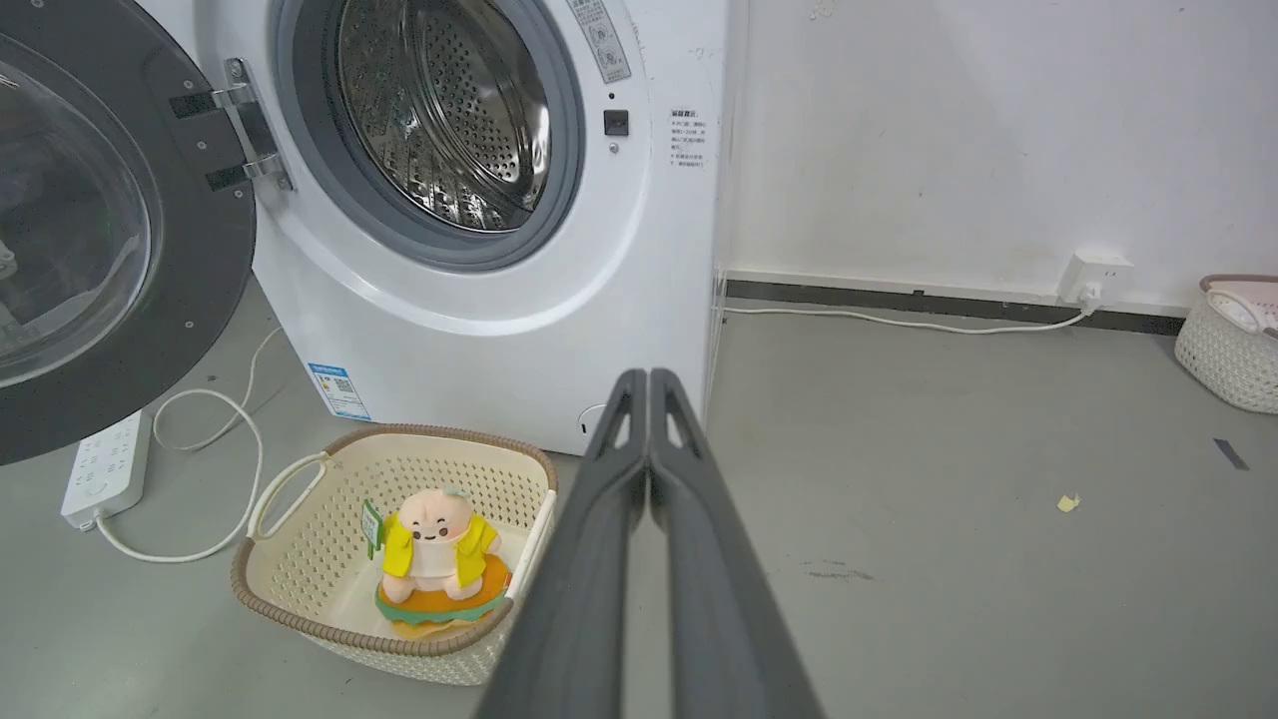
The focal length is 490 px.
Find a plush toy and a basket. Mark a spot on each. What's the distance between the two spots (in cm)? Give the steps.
Plush toy: at (441, 537), depth ≈ 49.7 cm
Basket: at (304, 570), depth ≈ 53.4 cm
Difference in the image plane ≈ 18.1 cm
Depth difference = 53.4 - 49.7 = 3.7 cm
Total distance = √(difference in the image plane² + depth difference²) = √(18.1² + 3.7²) = 18.5 cm
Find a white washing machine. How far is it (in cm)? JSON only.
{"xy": [450, 158], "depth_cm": 85.5}
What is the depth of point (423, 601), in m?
0.50
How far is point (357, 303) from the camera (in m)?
0.62
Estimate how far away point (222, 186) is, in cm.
50.2
